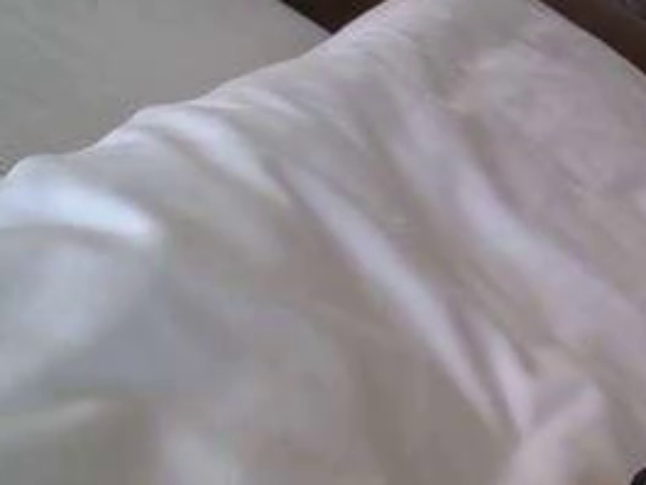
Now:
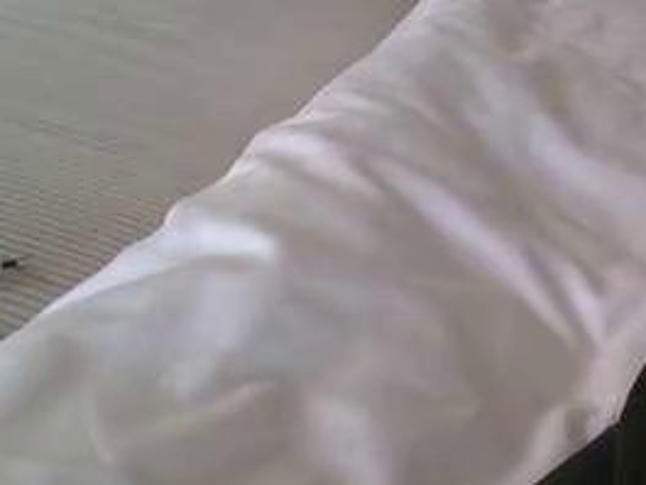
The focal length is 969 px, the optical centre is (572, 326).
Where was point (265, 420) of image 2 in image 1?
[103, 451]
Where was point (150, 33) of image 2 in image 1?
out of view
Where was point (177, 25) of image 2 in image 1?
out of view
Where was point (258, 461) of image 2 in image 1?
out of view
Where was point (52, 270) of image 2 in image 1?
out of view
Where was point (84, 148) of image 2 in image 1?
out of view
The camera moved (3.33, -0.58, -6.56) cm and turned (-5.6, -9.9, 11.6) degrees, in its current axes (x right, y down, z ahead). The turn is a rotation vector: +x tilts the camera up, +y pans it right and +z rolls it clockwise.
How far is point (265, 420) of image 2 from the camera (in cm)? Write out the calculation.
Match in image 1: (103, 451)
Lens distortion: small
With the camera's turn undone = (103, 451) rotated by (5.6, 9.9, -11.6) degrees = (321, 420)
Shift in x = 321 − 265 = 56 px
Pixels from centre = 321 − 572 = -251 px
Depth = (focal length × move right − pixels from centre × move ahead) ÷ shift = (969 × 3.33 − (-251) × (-6.56)) ÷ 56 = (3226.77 − 1646.56) ÷ 56 = 1580.21 ÷ 56 = 28.2 cm
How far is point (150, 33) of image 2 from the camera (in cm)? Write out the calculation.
Match in image 1: out of view, so can't triangulate
Depth ≈ 102.1 cm
